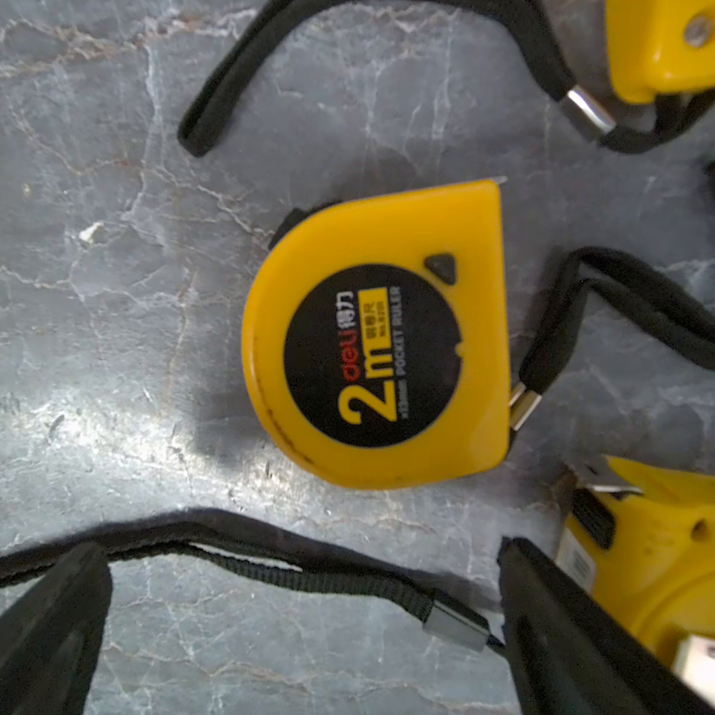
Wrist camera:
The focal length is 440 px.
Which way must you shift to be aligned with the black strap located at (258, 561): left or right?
left

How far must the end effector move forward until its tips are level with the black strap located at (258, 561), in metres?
0.025

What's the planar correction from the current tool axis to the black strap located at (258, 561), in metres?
left by 0.013; down by 0.027

